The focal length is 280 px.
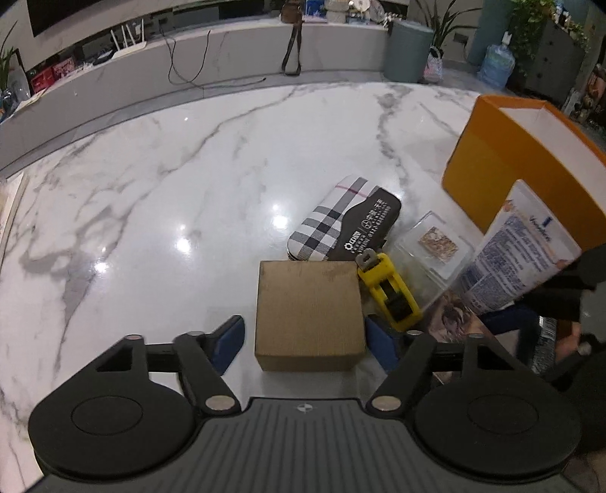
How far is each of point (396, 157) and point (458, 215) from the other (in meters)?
0.098

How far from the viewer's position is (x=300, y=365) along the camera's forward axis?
149 millimetres

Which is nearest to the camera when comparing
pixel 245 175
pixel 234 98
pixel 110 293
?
pixel 110 293

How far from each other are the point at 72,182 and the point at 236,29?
1.332 m

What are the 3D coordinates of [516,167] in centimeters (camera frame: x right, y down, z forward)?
(17.8, -7.2, 18.0)

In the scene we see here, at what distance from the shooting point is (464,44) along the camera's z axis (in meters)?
1.609

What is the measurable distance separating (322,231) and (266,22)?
159.5cm

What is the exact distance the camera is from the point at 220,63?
1200 mm

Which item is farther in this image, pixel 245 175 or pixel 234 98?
pixel 234 98

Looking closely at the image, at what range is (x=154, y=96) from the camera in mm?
1202

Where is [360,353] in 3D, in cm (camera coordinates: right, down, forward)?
(2.7, 5.0, 13.2)

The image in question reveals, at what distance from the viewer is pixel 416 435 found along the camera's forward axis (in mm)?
47

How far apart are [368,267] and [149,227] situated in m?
0.195

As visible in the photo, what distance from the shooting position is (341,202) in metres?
0.225

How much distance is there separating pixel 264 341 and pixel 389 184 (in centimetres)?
20.7

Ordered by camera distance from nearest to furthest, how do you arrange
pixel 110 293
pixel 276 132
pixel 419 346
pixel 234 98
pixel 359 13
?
pixel 419 346
pixel 110 293
pixel 276 132
pixel 234 98
pixel 359 13

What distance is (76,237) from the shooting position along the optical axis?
0.221 meters

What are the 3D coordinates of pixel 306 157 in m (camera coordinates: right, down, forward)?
(0.002, -0.101, 0.289)

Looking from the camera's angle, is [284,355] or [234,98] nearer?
[284,355]

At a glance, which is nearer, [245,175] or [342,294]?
[342,294]

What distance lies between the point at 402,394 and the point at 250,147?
0.293m

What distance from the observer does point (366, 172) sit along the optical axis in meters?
0.281

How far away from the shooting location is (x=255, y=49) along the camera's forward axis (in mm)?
1195
